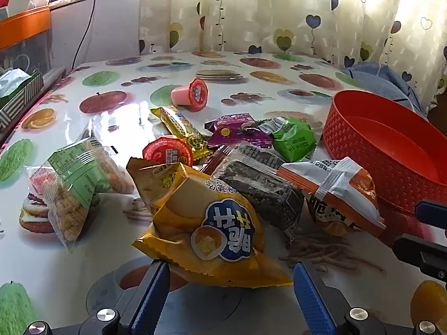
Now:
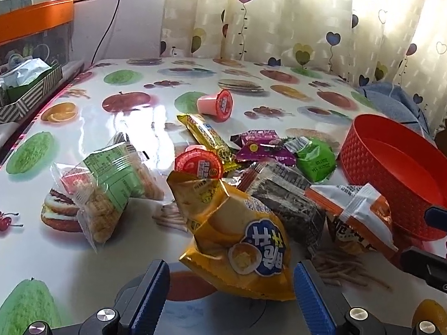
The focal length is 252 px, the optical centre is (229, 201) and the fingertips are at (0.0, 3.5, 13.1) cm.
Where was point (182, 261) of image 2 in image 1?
[138, 247]
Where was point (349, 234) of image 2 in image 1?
[329, 213]
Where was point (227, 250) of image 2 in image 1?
[190, 235]
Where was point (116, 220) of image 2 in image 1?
[83, 217]
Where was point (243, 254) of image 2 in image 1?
[207, 239]
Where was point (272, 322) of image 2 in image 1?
[248, 315]
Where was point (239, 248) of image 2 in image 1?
[201, 232]
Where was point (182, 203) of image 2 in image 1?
[143, 190]
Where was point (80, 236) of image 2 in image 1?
[53, 236]
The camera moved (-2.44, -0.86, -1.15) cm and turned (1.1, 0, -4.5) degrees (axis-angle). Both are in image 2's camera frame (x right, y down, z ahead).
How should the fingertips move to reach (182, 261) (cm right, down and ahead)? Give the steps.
Match in image 1: (138, 247)
Lens distortion: too large to triangulate
Estimated depth ≈ 13.1 cm
Right of the camera = (x - centre x) * depth / focal length = (182 - 229) * 13.1 / 252 = -2.4 cm
Down from the camera = (y - centre y) * depth / focal length = (261 - 201) * 13.1 / 252 = 3.1 cm
Offset = (right, down, depth) - fingertips = (-2.4, 3.1, 13.1) - (0.0, 3.5, 13.1) = (-2.4, -0.4, 0.0) cm
Is that point where the fingertips would close? maybe
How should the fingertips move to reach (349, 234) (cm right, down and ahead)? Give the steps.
Match in image 1: (329, 213)
Lens distortion: too large to triangulate
Estimated depth ≈ 18.8 cm
Right of the camera ≈ 9.8 cm
Down from the camera ≈ 2.7 cm
Offset = (right, down, depth) - fingertips = (9.8, 2.7, 18.8) - (0.0, 3.5, 13.1) = (9.8, -0.8, 5.7) cm
Is that point where the fingertips would close? no
